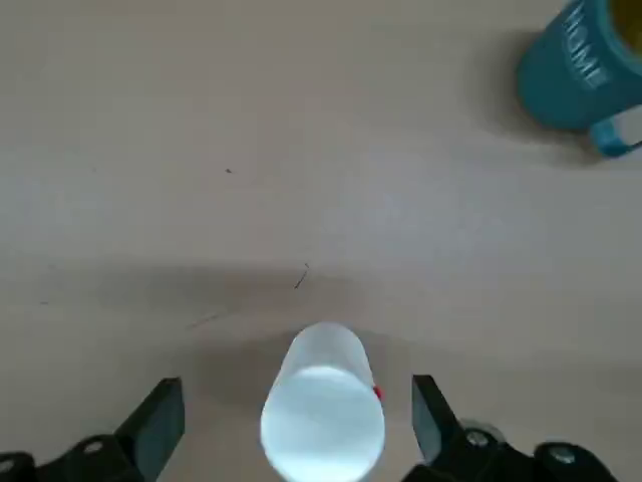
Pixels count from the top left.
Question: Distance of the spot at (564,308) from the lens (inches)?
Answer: I'd estimate 11.2 inches.

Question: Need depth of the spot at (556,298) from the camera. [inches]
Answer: About 11.2 inches.

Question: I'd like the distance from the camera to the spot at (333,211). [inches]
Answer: It's about 11.4 inches away.

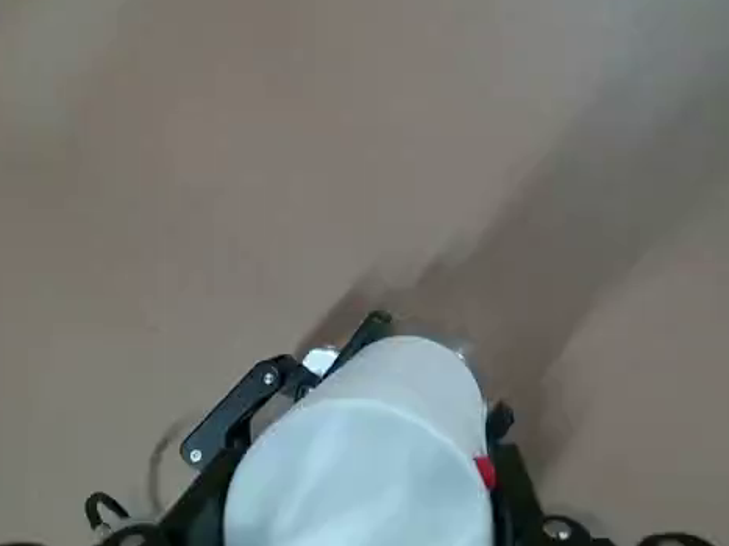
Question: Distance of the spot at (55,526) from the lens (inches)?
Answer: I'd estimate 14.8 inches.

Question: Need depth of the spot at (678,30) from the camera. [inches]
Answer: About 10.1 inches.

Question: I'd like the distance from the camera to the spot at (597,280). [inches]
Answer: It's about 11.0 inches away.

